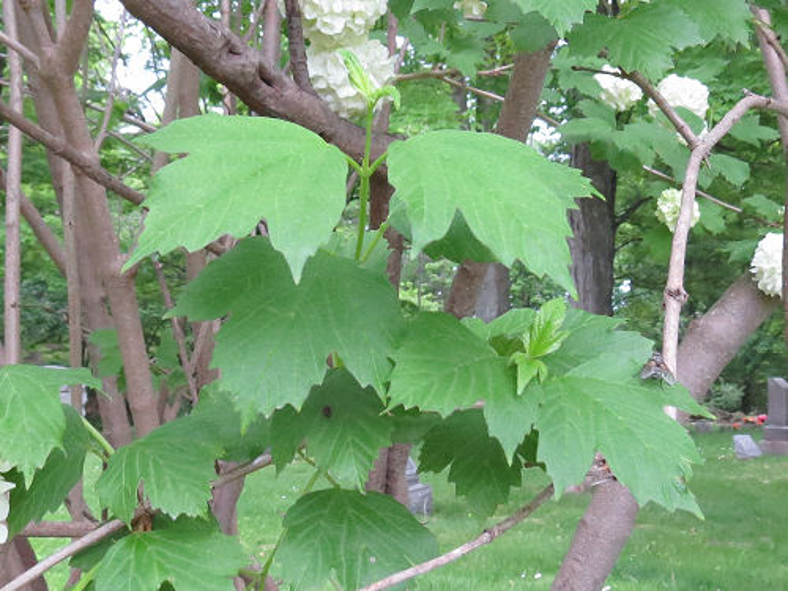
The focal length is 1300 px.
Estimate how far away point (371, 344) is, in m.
0.63
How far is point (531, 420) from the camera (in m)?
0.62
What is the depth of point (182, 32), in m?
0.73
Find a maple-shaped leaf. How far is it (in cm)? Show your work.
Pixel: (292, 323)
Endpoints: (170, 312), (399, 330)
Size in pixels = √((399 − 170)² + (330 − 312)²) = 230 px
True size ≈ 11.1 cm
Distance from the camera = focal length × true size / size in pixels = 1300 × 11.1 / 230 = 62.7 cm
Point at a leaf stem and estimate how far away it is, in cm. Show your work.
Pixel: (364, 183)
Endpoints: (358, 259), (369, 106)
Size in pixels = √((369 − 358)² + (259 − 106)²) = 153 px
True size ≈ 7.6 cm
Distance from the camera = focal length × true size / size in pixels = 1300 × 7.6 / 153 = 64.6 cm
